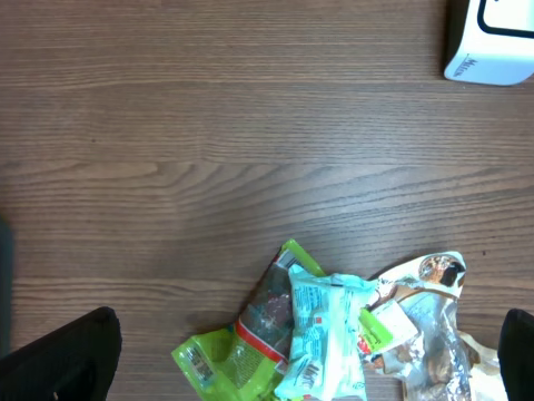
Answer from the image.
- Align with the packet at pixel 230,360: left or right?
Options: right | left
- left
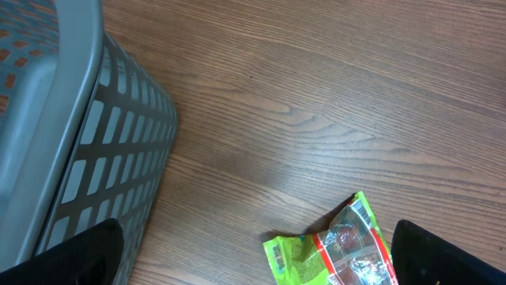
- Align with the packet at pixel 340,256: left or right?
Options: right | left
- right
